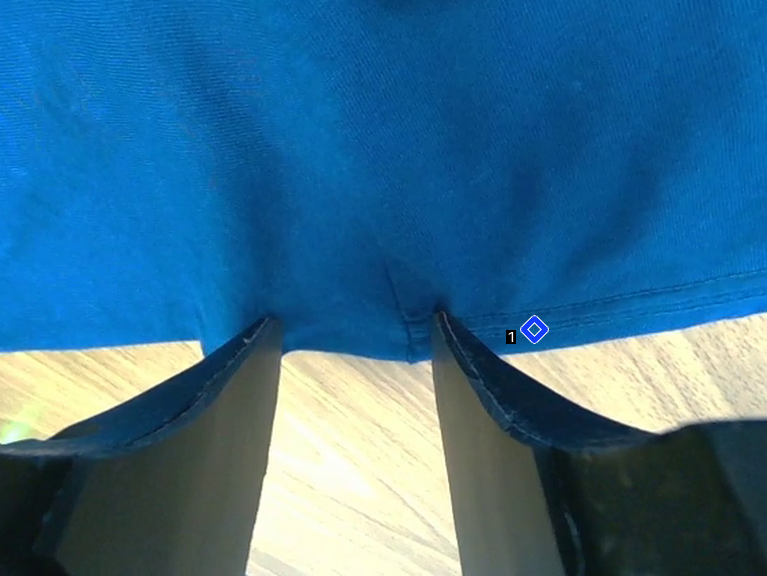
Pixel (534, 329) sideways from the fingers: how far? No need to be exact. 5 cm right, roughly.
